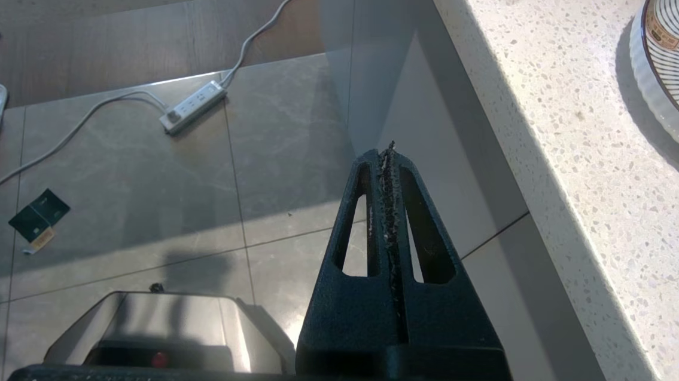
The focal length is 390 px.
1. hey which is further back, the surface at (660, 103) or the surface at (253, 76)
Farther: the surface at (253, 76)
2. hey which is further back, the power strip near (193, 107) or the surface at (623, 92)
Farther: the power strip near (193, 107)
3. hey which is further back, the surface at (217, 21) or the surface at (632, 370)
Farther: the surface at (217, 21)
